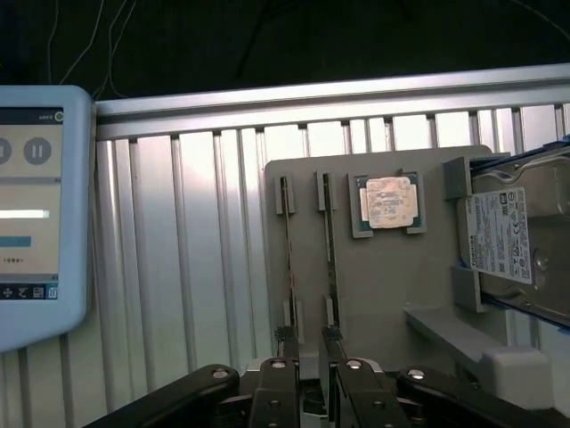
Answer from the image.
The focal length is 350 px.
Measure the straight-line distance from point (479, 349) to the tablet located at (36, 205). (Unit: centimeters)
About 35 centimeters.
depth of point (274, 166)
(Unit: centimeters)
About 32 centimeters.
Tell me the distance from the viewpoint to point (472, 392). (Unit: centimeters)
About 9 centimeters.
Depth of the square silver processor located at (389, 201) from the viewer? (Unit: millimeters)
About 302 millimeters.
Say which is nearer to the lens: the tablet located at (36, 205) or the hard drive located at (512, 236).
The hard drive.
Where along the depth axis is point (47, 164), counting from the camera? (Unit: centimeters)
About 30 centimeters.
